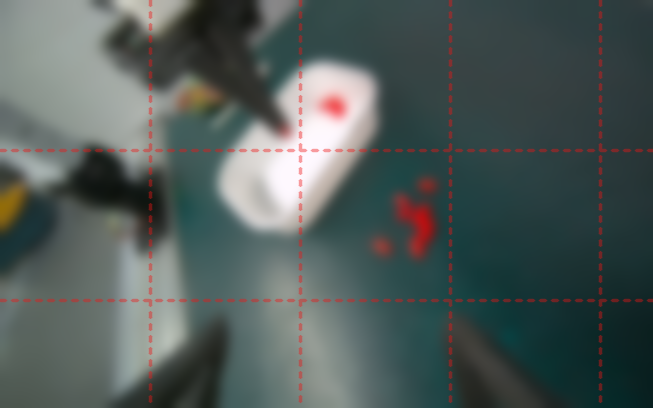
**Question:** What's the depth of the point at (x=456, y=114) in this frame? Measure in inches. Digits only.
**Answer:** 12.9

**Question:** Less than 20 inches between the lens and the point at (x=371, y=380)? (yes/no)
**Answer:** yes

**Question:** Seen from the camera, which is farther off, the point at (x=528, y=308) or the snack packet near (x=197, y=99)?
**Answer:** snack packet near (x=197, y=99)

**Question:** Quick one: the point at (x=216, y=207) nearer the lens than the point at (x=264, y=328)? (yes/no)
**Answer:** no

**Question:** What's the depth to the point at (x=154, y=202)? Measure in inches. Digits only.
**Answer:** 19.0

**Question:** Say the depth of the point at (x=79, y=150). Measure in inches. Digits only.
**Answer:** 14.4

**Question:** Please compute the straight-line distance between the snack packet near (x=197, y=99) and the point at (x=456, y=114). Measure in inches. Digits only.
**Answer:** 21.8

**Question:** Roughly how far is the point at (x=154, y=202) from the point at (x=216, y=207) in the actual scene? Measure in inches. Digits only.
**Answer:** 6.7

